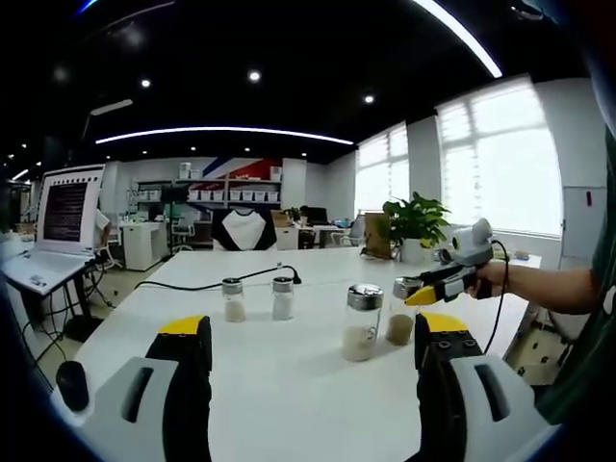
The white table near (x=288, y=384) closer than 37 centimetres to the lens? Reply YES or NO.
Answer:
YES.
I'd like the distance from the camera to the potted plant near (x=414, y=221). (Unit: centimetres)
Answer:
90.9 centimetres.
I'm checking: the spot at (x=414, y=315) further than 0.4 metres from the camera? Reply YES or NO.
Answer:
NO.
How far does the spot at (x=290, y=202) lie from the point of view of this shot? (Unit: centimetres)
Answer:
526.3 centimetres.
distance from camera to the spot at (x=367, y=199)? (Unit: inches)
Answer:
161.9 inches.
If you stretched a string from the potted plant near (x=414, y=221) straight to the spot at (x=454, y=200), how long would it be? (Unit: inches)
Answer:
72.9 inches.
